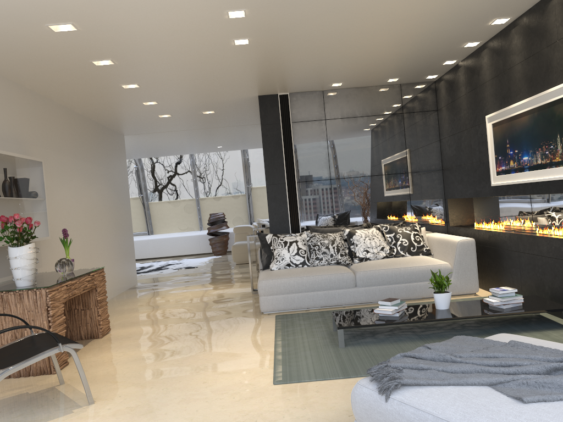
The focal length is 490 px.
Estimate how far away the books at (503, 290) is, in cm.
441.6
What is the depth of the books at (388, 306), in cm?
446.1
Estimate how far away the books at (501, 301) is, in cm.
440.9
